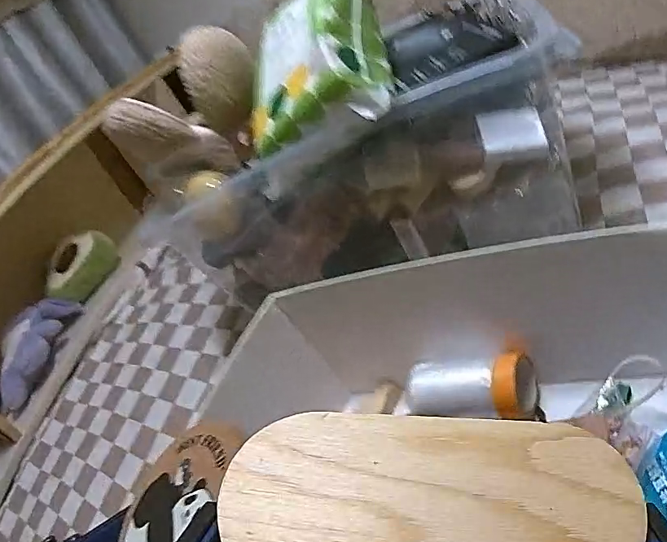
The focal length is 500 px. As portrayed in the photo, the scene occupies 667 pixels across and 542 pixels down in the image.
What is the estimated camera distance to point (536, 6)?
1.149 feet

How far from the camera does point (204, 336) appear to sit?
0.623 m

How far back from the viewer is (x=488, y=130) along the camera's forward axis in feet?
1.131

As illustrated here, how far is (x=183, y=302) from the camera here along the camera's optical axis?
720mm

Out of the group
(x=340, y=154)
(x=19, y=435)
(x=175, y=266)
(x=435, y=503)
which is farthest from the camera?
(x=175, y=266)

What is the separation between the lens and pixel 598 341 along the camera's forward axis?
0.885ft

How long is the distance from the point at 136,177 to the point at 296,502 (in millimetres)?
1259

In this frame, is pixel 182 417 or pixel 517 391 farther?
pixel 182 417

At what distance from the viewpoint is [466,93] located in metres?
0.300

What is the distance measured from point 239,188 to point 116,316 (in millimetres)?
550

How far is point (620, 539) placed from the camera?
0.075 meters

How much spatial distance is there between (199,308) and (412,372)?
42.0cm

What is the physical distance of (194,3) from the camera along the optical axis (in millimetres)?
1196

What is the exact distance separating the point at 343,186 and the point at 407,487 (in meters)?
0.311

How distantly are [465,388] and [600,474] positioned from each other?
0.727ft

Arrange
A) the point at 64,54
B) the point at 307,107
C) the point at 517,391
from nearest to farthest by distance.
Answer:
1. the point at 517,391
2. the point at 307,107
3. the point at 64,54

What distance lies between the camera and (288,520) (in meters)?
0.092

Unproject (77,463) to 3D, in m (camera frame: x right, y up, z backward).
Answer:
(-0.339, -0.222, -0.552)

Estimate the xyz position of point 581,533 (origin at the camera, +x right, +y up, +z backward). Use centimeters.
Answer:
(4.7, -4.9, -7.7)

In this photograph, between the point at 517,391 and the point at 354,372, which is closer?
the point at 517,391

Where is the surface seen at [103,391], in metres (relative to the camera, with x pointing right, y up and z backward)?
(-0.333, -0.153, -0.650)

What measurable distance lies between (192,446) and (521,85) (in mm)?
310

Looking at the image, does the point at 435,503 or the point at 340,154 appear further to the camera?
the point at 340,154
